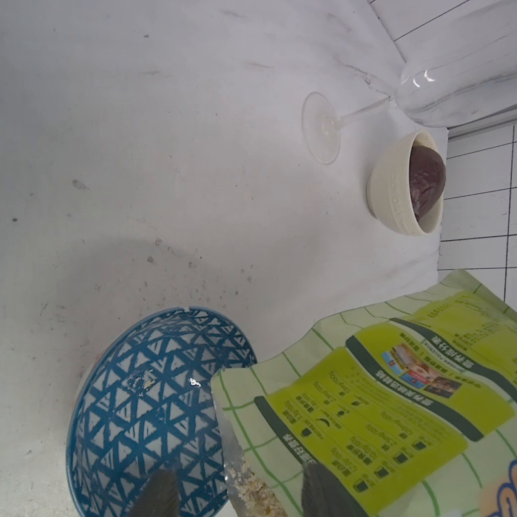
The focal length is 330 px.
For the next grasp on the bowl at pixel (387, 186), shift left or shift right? Pretty sure it's right.
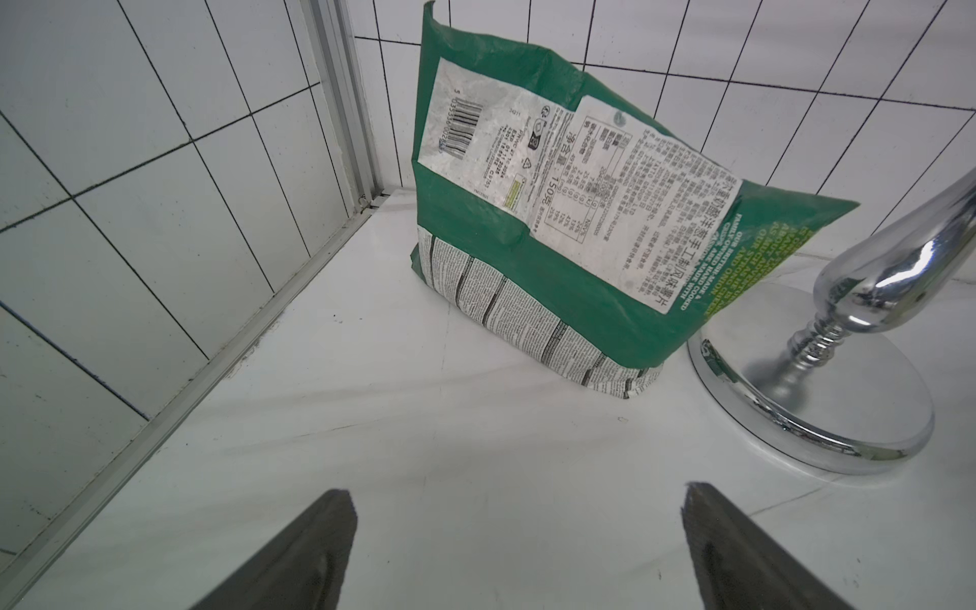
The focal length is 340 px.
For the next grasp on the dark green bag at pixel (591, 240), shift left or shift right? Pretty sure it's right.
